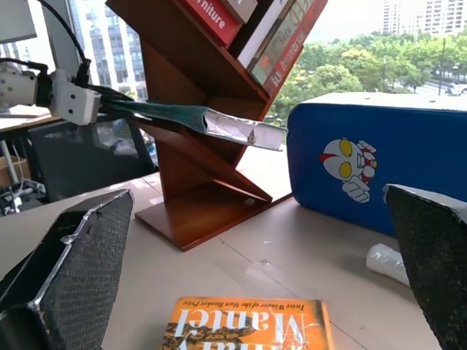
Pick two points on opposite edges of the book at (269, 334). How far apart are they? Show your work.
Actual size: about 14.6 cm
Opposite edges: (165, 334), (330, 334)
Size in the image = 330 - 165 = 165 px
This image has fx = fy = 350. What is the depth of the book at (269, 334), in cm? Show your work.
Distance = focal length * actual size / size in the image = 350 * 14.6 / 165 = 31.0 cm
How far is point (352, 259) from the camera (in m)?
0.433
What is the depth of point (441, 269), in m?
0.075
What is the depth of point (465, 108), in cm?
37.1
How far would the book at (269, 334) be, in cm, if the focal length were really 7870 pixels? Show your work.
Distance = focal length * actual size / size in the image = 7870 * 14.6 / 165 = 696.4 cm
